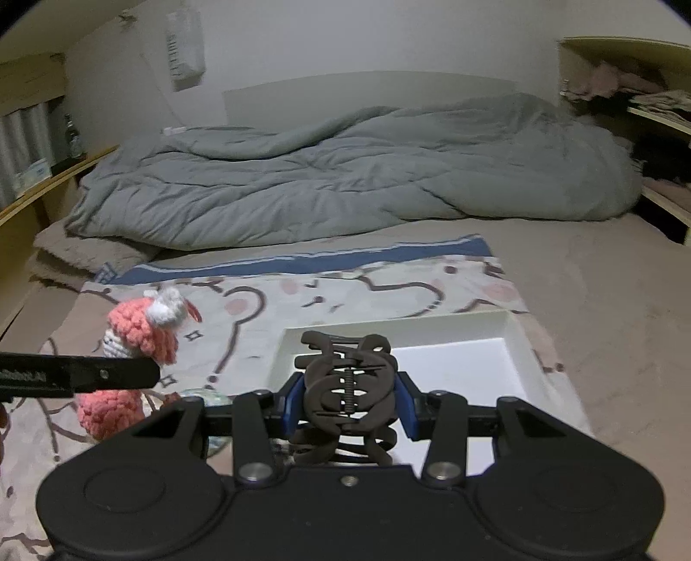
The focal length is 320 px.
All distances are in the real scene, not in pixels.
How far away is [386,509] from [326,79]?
1.28 m

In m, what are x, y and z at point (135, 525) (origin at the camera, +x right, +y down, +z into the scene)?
(-0.035, 0.037, 0.033)

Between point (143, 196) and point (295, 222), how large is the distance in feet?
1.48

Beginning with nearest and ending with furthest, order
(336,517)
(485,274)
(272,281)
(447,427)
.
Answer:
(336,517), (447,427), (485,274), (272,281)

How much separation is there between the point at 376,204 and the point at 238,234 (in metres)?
0.35

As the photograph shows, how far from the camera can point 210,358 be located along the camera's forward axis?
1.508ft

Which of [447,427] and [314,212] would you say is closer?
[447,427]

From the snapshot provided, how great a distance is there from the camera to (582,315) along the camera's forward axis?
465mm

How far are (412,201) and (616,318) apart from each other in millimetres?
539

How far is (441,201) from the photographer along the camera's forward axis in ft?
2.50

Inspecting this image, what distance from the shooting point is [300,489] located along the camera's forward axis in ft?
0.17

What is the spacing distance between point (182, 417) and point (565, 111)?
1610 millimetres

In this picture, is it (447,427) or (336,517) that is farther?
(447,427)

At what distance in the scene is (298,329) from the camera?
0.44 meters

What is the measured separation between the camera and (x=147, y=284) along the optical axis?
628 millimetres

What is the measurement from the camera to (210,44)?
2.847ft

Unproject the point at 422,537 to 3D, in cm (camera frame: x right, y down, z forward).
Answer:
(1.1, 3.7, 3.9)

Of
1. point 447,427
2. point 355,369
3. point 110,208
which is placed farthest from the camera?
point 110,208

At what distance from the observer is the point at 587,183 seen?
710mm

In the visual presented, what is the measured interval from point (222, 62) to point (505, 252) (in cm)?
121.0

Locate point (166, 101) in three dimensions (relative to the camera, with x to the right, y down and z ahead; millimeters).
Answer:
(-783, -832, 993)

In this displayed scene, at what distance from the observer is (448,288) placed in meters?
0.54

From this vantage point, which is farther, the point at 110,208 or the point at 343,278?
the point at 110,208
